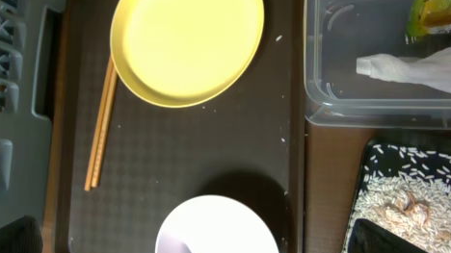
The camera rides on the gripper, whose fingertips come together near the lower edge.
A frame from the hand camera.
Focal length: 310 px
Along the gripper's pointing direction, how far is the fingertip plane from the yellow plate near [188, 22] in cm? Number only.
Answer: 31.3
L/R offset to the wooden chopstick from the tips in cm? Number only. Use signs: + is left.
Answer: 11.8
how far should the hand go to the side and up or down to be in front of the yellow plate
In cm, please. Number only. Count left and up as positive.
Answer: 0.5, 3.6
